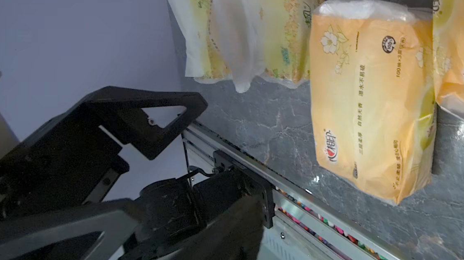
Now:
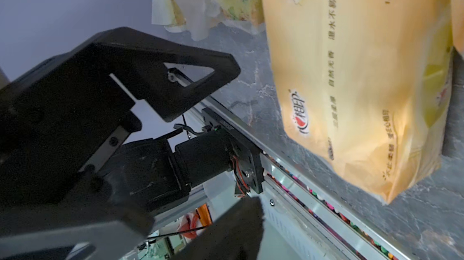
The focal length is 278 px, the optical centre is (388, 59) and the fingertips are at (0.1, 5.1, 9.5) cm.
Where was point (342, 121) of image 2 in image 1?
[366, 149]
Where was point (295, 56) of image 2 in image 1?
[333, 106]
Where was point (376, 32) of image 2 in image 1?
[391, 92]
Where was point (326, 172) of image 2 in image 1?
[340, 198]
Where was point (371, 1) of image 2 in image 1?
[388, 74]
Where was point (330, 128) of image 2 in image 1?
[356, 154]
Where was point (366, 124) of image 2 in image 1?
[382, 151]
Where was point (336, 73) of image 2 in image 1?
[363, 117]
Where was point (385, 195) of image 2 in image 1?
[395, 198]
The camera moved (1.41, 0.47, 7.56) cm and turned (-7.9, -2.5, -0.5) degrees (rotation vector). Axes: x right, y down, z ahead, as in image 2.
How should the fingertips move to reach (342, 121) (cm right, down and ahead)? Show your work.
Same point in image 1: (366, 149)
Lens distortion: small
With the camera's turn undone = (366, 149) rotated by (7.9, 2.5, 0.5) degrees = (378, 108)
Parallax in x = 378 − 342 = 36 px
Pixels from centre = 378 − 388 = -10 px
Depth = (focal length × move right − pixels from centre × move ahead) ÷ parallax = (278 × 1.41 − (-10) × 7.56) ÷ 36 = (391.98 − (-75.6)) ÷ 36 = 467.58 ÷ 36 = 13.0 cm
Right of the camera ≈ -2.1 cm
Down from the camera ≈ 2.7 cm
From the fingertips = (right, down, depth) − fingertips = (-2.1, 2.7, 13.0) − (0.1, 5.1, 9.5) = (-2.2, -2.4, 3.5) cm
Would closing now pinch that exact spot? no
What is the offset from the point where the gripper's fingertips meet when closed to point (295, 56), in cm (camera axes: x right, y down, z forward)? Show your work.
Same point in image 1: (333, 106)
Lens distortion: small
With the camera's turn undone = (333, 106) rotated by (7.9, 2.5, 0.5) degrees = (346, 67)
Parallax in x = 346 − 295 = 51 px
Pixels from centre = 346 − 388 = -42 px
Depth = (focal length × move right − pixels from centre × move ahead) ÷ parallax = (278 × 1.41 − (-42) × 7.56) ÷ 51 = (391.98 − (-317.52)) ÷ 51 = 709.5 ÷ 51 = 13.9 cm
Right of the camera = (x − centre x) × depth ÷ focal length = (295 − 388) × 13.9 ÷ 278 = -4.7 cm
Down from the camera = (y − centre y) × depth ÷ focal length = (56 − 59) × 13.9 ÷ 278 = -0.2 cm
From the fingertips = (right, down, depth) − fingertips = (-4.7, -0.2, 13.9) − (0.1, 5.1, 9.5) = (-4.8, -5.3, 4.4) cm
Would closing now pinch that exact spot? no
